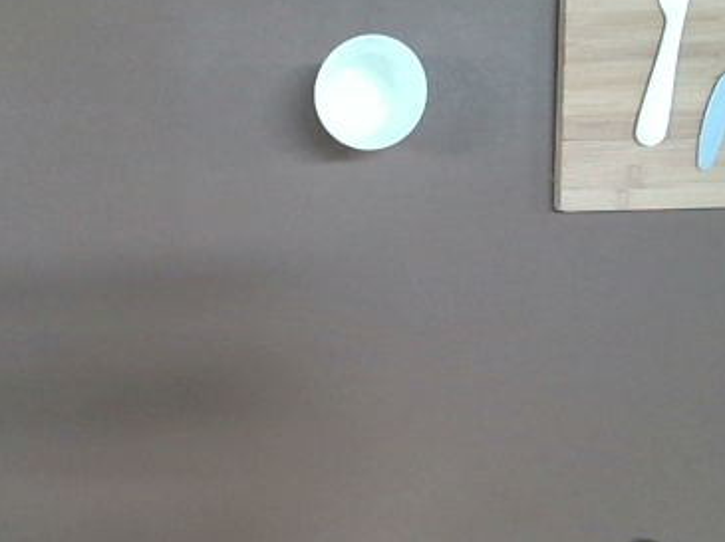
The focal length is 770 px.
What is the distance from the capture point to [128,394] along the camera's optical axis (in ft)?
2.056

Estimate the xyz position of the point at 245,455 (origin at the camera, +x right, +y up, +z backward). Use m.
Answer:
(-0.100, -0.157, -0.642)

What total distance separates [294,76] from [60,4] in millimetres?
188

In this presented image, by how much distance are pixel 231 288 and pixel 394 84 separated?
0.679 ft

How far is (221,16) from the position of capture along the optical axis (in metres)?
0.588

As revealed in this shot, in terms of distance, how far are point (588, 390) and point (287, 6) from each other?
1.292ft

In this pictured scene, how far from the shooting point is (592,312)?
646 mm

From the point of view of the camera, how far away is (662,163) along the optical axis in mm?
619

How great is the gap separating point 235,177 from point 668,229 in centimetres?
34.8

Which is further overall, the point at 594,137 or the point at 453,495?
the point at 453,495

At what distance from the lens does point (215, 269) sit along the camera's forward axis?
0.616 m

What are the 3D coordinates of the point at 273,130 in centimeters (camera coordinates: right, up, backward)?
(-7.1, 11.0, -60.4)

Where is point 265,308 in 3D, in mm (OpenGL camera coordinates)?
(-81, -31, -625)

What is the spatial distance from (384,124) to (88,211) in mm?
246

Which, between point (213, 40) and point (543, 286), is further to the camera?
point (543, 286)

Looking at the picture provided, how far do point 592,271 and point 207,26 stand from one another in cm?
36.1

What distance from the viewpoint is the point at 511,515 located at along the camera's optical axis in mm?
668

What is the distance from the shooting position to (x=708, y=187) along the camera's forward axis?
2.051 ft

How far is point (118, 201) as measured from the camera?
0.602m

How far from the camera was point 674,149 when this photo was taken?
618 millimetres

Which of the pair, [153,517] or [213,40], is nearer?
[213,40]
